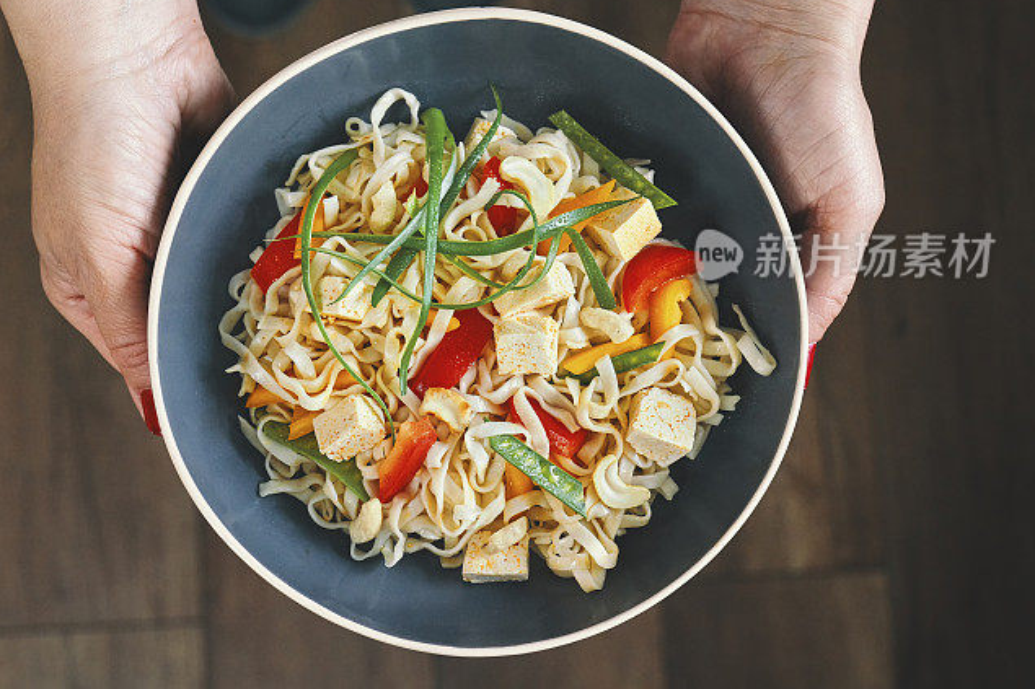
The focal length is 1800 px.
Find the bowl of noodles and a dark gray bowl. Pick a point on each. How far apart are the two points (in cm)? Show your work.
Bowl of noodles: pixel (478, 331), depth ≈ 61.1 cm
Dark gray bowl: pixel (463, 92), depth ≈ 62.7 cm
Difference in the image plane ≈ 8.3 cm
Depth difference = 62.7 − 61.1 = 1.6 cm
Total distance = √(difference in the image plane² + depth difference²) = √(8.3² + 1.6²) = 8.5 cm
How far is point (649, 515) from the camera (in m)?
0.617
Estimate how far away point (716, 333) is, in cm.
61.1
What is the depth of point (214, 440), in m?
0.610
